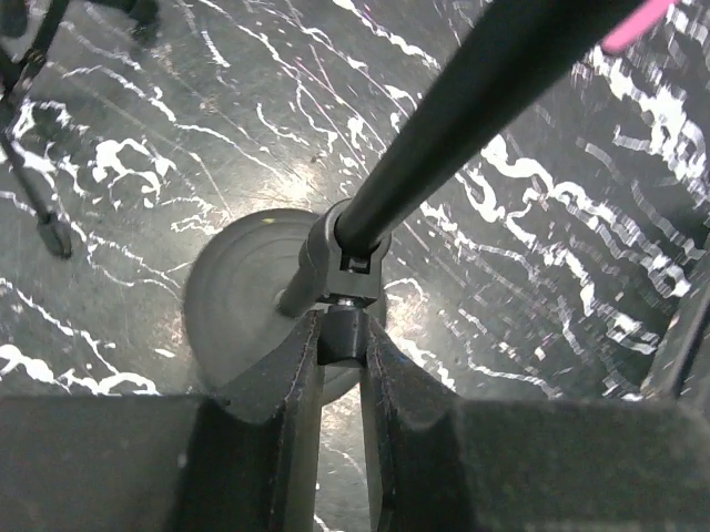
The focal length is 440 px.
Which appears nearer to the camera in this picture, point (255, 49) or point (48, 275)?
point (48, 275)

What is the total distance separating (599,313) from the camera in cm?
32.3

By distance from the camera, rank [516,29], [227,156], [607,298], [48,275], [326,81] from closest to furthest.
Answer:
[516,29], [48,275], [227,156], [326,81], [607,298]

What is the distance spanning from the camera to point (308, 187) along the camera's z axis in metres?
0.277

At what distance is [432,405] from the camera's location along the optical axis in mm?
73

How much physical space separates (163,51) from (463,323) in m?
0.257

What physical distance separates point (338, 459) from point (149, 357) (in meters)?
0.123

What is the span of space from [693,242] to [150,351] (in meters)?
0.424

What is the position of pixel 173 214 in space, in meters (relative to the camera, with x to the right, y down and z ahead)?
(-0.101, -0.032, 0.252)

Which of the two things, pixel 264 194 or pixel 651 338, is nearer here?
pixel 264 194

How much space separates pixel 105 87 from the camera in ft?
0.828

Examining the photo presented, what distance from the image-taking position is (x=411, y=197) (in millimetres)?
75

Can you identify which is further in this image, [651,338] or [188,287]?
[651,338]

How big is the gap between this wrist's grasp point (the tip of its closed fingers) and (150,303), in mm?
141

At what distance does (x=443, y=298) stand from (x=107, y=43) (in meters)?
0.261

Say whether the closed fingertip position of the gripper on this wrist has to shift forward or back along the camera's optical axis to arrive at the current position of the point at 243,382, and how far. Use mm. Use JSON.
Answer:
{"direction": "back", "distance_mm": 65}

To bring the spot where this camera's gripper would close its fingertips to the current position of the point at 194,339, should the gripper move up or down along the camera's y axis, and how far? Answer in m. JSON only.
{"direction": "down", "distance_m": 0.021}

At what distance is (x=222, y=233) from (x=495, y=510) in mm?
246

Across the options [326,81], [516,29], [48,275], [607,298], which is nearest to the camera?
[516,29]

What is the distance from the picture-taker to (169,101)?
0.261 m

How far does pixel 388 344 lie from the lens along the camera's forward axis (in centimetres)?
11.0

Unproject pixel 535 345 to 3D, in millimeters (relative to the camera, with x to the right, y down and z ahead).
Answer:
(133, 53, 304)

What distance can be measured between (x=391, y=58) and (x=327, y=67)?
49mm

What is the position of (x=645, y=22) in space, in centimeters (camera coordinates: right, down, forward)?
(23.9, -19.8, 34.4)

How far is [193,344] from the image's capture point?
24.4 cm

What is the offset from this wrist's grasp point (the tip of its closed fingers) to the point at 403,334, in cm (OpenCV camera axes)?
(3.8, 2.3, 12.9)

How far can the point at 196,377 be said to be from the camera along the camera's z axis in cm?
24.2
